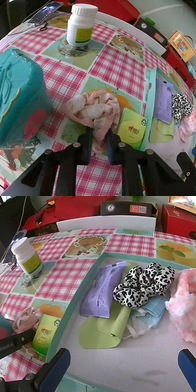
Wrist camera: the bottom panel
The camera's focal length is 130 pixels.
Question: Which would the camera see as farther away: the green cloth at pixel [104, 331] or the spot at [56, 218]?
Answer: The spot at [56, 218]

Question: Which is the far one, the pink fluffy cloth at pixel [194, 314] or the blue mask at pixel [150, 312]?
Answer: The blue mask

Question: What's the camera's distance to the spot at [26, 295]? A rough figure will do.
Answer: 28 centimetres

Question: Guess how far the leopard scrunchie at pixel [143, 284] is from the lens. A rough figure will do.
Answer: 18 centimetres

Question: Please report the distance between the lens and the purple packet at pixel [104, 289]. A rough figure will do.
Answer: 19 centimetres

